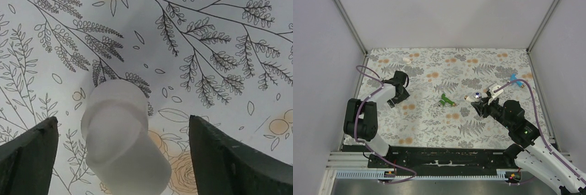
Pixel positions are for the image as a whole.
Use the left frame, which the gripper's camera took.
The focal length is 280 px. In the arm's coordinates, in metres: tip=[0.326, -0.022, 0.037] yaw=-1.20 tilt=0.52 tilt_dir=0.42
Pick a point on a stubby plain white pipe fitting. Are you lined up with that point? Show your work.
Stubby plain white pipe fitting: pixel (124, 144)
Where the gripper would land: (122, 126)
Error right in the image ≈ 0.002 m
Error up in the image ≈ 0.003 m
Image right, in the arm's axes = (cos(yaw), sin(yaw)) = (cos(-1.20), sin(-1.20)) = (0.362, -0.932)
Image up, in the arm's axes = (-sin(yaw), cos(yaw)) = (0.932, 0.362)
Move = error right × image right + error up × image up = 0.002 × (0.362, -0.932) + 0.003 × (0.932, 0.362) = (0.004, -0.001) m
Target = tip + move = (0.326, -0.022) + (0.004, -0.001) = (0.330, -0.023) m
Length of the move = √(0.004² + (-0.001)²) = 0.004 m
Lined up (within 0.02 m)? 0.004 < 0.02, so yes
